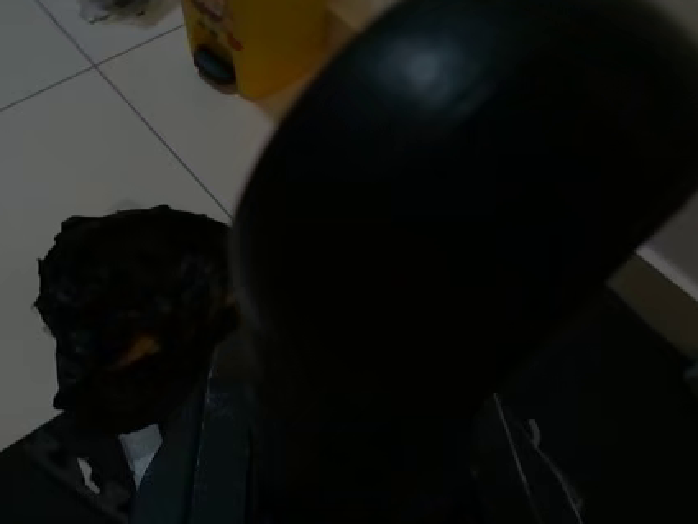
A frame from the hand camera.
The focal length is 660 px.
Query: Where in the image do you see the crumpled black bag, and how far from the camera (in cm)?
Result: [128, 303], 73 cm
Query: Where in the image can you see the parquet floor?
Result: not in view
